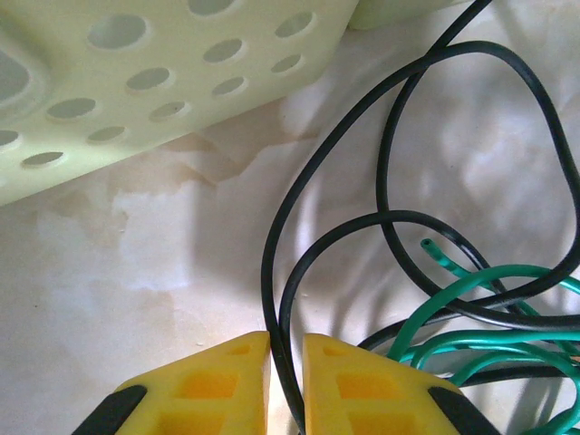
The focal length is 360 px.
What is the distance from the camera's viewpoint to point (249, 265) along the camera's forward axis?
0.104 meters

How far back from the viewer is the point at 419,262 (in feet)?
0.356

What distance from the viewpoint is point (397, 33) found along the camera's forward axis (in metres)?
0.114

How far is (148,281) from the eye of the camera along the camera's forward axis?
10.1 centimetres

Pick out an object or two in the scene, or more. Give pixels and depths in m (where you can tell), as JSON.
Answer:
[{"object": "green cable", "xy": [465, 282]}, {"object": "yellow basket", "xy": [137, 91], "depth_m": 0.066}, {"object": "black cable", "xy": [267, 273]}, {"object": "bench", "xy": [110, 263], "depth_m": 0.101}]

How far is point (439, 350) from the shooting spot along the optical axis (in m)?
0.102

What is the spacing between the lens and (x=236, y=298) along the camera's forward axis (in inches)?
4.04

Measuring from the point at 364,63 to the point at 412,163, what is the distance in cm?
3.5

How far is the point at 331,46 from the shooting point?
84 millimetres

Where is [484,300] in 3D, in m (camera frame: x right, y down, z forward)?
(0.054, 0.021, 0.095)

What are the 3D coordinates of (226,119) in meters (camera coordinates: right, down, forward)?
(-0.017, -0.030, 0.107)

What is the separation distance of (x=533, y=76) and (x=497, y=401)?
0.337ft

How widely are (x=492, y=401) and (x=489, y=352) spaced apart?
1.6cm

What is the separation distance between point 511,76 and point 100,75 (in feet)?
0.403

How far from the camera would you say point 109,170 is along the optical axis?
0.103 m
